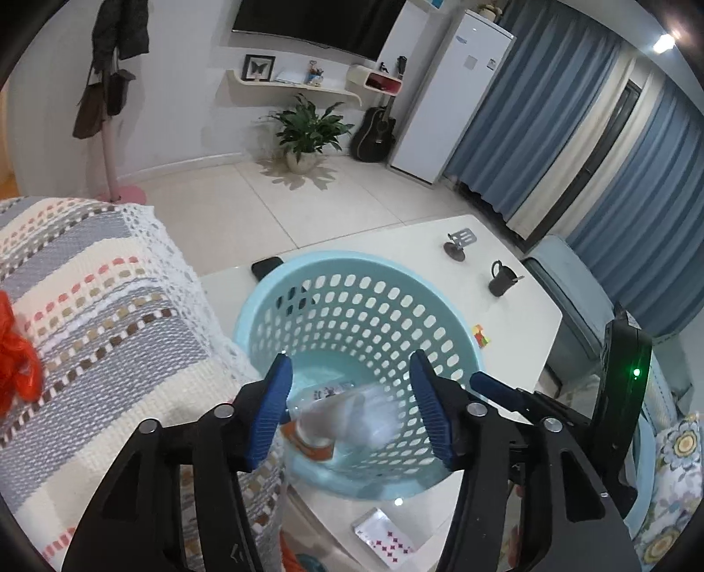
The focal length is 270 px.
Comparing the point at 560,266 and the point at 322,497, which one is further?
the point at 560,266

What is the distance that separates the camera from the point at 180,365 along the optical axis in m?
0.119

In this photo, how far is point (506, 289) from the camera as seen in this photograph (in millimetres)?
814

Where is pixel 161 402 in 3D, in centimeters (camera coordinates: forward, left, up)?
(10.1, 9.4, -5.5)

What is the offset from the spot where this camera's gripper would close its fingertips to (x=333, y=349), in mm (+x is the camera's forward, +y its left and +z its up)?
(313, 31, -62)

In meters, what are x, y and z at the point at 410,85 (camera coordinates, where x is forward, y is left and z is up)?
(1.849, -0.517, 1.818)

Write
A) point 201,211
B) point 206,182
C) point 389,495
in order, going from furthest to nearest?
point 206,182 > point 201,211 > point 389,495

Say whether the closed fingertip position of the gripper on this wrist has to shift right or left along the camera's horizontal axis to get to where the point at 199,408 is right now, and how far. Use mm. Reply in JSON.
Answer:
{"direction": "left", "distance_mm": 76}

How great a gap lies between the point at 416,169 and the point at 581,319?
1.830 meters

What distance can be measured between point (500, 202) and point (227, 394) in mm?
2582

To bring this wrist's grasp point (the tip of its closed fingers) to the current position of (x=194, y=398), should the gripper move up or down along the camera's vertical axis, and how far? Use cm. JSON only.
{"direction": "down", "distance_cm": 1.9}

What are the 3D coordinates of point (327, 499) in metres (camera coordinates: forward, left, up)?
(0.335, 0.040, -0.330)

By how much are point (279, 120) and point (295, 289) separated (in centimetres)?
157.7

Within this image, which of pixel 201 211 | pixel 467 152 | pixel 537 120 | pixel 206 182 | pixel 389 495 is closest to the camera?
pixel 389 495

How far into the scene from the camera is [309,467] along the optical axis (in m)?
0.161

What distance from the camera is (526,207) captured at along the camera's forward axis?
1.937 metres

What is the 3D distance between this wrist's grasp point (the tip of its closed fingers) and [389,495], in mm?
129

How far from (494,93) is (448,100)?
552 millimetres

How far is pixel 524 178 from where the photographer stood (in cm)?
183.0

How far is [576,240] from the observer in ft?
5.528

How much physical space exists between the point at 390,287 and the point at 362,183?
1.717 m

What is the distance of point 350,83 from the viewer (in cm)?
156.9

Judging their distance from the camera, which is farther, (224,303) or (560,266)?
(560,266)

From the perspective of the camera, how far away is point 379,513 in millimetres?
335

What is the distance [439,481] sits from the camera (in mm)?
180

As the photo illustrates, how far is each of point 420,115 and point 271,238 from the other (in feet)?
5.402

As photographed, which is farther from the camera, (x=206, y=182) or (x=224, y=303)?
(x=206, y=182)
